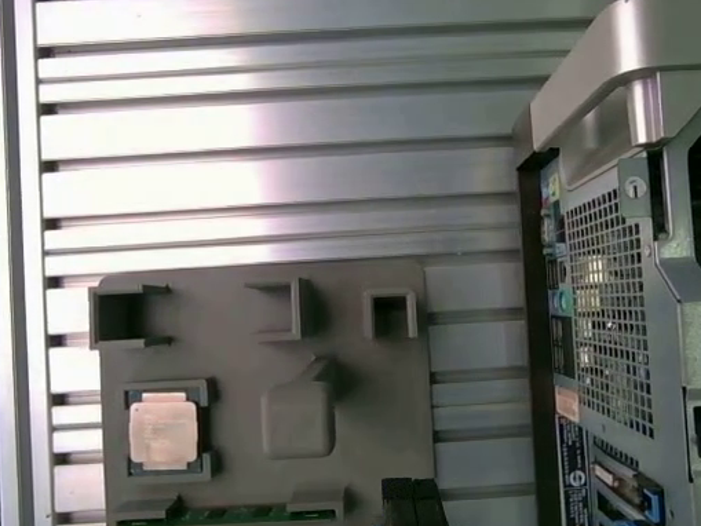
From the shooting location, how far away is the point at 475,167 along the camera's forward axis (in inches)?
14.73

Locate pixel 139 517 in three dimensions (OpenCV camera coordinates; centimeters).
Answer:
(-13.0, 15.7, 33.7)

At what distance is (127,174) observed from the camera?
384 mm

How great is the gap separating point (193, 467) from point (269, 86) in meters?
0.26

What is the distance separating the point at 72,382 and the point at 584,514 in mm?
351

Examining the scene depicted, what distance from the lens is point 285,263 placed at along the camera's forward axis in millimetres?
376

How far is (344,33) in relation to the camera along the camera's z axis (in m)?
0.39

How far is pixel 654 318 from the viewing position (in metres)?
0.21

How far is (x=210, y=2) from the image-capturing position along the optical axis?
39.0cm

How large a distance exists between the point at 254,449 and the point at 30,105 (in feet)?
0.92

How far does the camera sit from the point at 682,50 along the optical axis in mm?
202

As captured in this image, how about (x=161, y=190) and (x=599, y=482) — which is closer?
(x=599, y=482)

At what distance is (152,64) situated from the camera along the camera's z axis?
38.9 cm

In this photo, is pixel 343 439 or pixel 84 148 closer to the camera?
pixel 343 439

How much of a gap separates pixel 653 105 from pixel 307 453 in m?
0.20

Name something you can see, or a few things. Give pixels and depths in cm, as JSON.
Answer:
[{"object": "green memory stick", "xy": [238, 511], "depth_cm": 34.8}]

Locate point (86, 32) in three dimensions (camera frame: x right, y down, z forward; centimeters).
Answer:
(-18.3, -16.0, 39.3)
